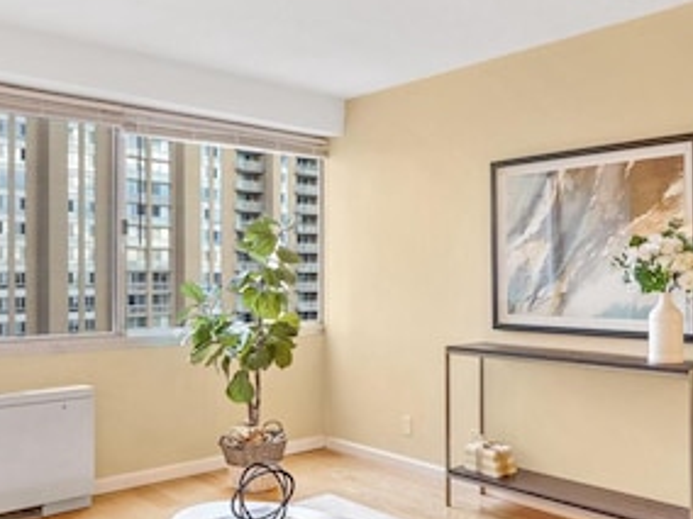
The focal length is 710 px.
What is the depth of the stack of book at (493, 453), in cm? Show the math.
Endpoints: (465, 458), (515, 458)
Physical size ≈ 26.1 cm
Size in pixels = 515 - 465 = 50 px
Distance from the camera = focal length × physical size / size in pixels = 710 × 26.1 / 50 = 370.6 cm
